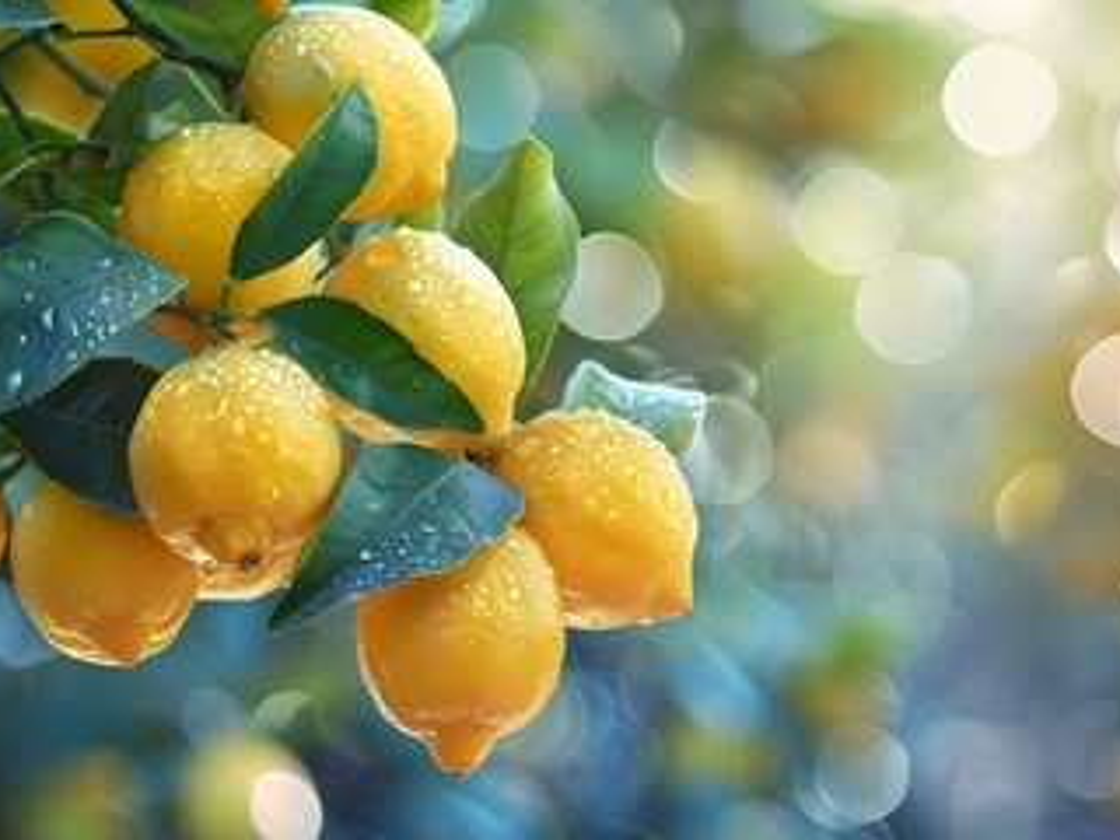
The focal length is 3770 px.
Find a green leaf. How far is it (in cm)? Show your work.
Pixel: (526, 246)
Edge pixels: (519, 141), (530, 390)
Size in pixels = √((530 − 519)² + (390 − 141)²) = 249 px
True size ≈ 7.6 cm
Depth = focal length × true size / size in pixels = 3770 × 7.6 / 249 = 115.1 cm
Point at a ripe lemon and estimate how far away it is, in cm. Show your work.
Pixel: (236, 467)
Edge pixels: (229, 344), (243, 596)
Size in pixels = √((243 − 229)² + (596 − 344)²) = 252 px
True size ≈ 7.1 cm
Depth = focal length × true size / size in pixels = 3770 × 7.1 / 252 = 106.2 cm
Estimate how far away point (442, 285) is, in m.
1.095
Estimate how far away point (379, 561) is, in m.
1.051
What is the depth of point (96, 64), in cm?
118.2
